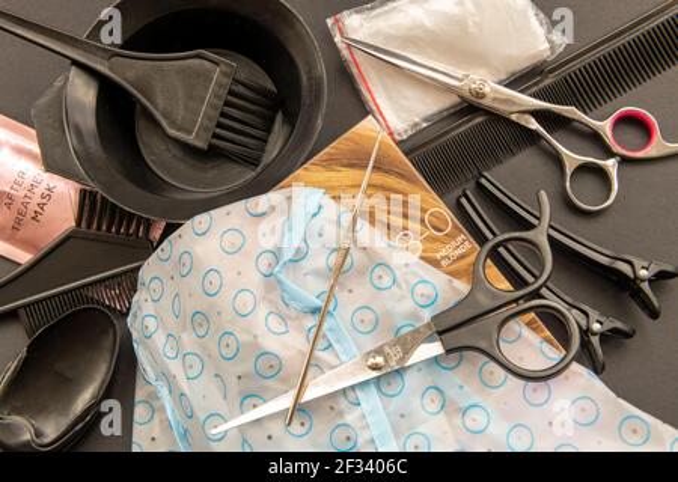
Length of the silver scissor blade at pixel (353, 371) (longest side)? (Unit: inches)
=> about 3.9 in
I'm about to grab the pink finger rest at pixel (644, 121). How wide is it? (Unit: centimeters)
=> about 2.3 cm
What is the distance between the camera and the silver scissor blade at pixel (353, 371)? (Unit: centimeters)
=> about 42.8 cm
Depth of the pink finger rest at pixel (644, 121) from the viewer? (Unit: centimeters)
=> about 48.1 cm
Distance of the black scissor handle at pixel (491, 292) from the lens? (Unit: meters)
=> about 0.427 m
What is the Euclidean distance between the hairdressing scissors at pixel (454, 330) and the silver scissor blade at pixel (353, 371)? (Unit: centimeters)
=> about 4.5 cm
